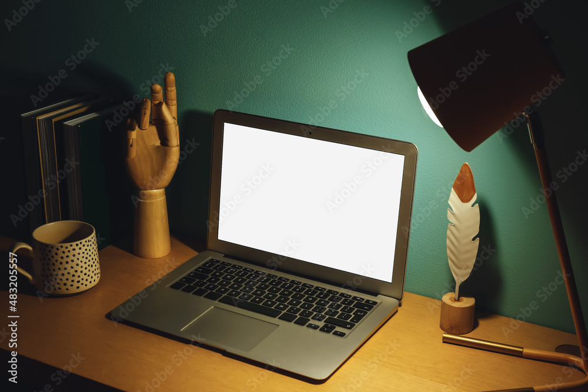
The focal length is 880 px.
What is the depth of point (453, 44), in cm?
97.2
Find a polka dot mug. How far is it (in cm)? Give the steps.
Position in the image: (63, 258)
Endpoints: (12, 265), (97, 254)
Apparent size = √((97 - 12)² + (265 - 254)²) = 86 px
Real size ≈ 12.0 cm
Distance = focal length × real size / apparent size = 880 × 12.0 / 86 = 122.8 cm
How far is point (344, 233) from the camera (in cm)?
125.1
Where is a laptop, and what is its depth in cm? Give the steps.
Position in the image: (292, 246)
Endpoints: (205, 342), (384, 138)
Apparent size = √((384 - 205)² + (342 - 138)²) = 271 px
Real size ≈ 38.3 cm
Distance = focal length × real size / apparent size = 880 × 38.3 / 271 = 124.4 cm
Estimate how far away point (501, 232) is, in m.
1.219
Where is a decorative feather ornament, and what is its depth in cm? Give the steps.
Position in the image: (462, 227)
Endpoints: (458, 299), (465, 163)
Apparent size = √((465 - 458)² + (299 - 163)²) = 136 px
Real size ≈ 18.1 cm
Distance = focal length × real size / apparent size = 880 × 18.1 / 136 = 117.1 cm
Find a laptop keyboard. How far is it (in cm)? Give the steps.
Position in the image: (277, 295)
Endpoints: (183, 276), (365, 315)
Apparent size = √((365 - 183)² + (315 - 276)²) = 186 px
Real size ≈ 26.0 cm
Distance = focal length × real size / apparent size = 880 × 26.0 / 186 = 123.0 cm
